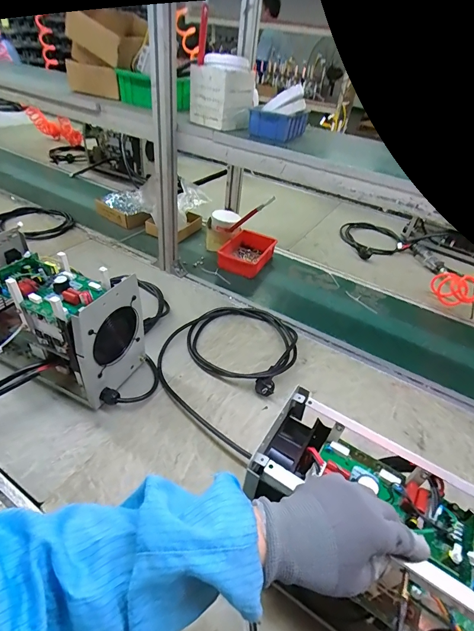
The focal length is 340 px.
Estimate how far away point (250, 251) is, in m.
1.059
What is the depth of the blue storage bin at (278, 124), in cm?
74.5
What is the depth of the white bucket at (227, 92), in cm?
74.5
